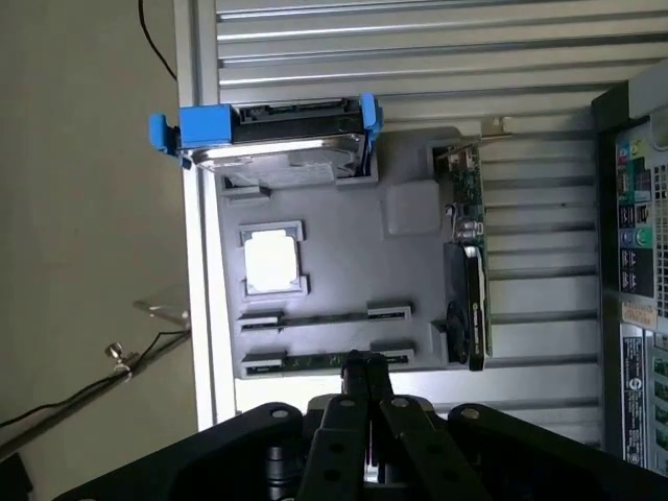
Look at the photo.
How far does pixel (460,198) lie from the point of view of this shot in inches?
about 11.7in
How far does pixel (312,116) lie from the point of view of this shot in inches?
about 8.1in
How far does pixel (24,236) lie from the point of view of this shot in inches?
about 51.2in
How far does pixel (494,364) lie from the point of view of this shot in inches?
about 14.4in
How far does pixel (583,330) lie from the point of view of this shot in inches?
about 14.1in
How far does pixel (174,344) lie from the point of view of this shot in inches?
about 28.3in
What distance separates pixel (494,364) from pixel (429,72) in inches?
about 10.4in
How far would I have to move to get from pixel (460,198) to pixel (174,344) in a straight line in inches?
about 23.5in
